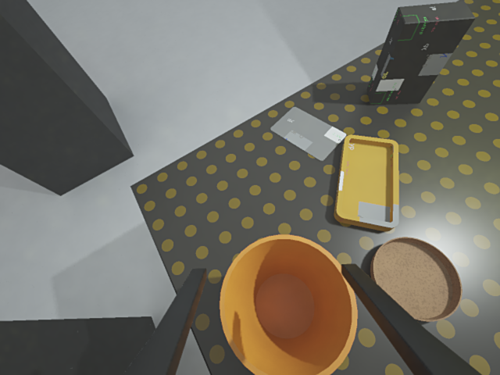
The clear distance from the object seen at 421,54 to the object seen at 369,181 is 7 centimetres.
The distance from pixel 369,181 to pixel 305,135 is 10 centimetres.
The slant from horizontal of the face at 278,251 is 81°.
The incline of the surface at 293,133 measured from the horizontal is 0°.
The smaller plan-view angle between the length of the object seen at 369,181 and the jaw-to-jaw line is 73°.
